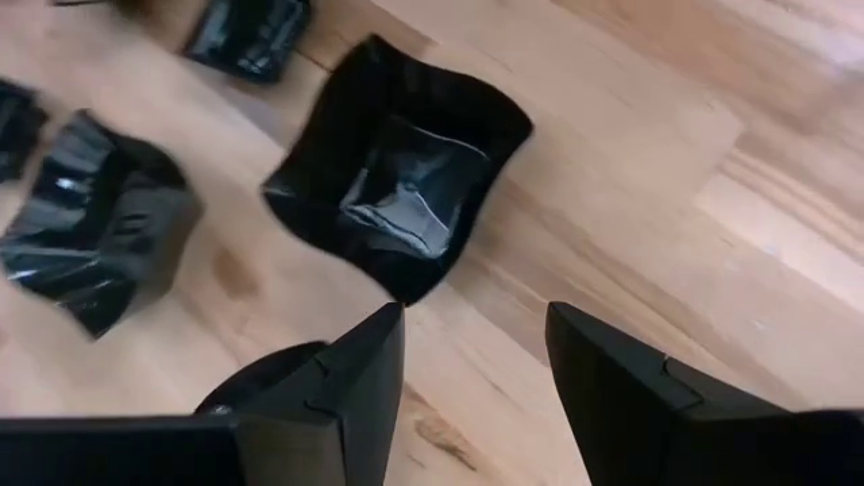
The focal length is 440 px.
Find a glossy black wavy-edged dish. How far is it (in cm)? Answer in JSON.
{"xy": [375, 191], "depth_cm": 20.5}
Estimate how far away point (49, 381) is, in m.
0.238
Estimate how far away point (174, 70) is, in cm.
24.8
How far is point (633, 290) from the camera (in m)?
0.175
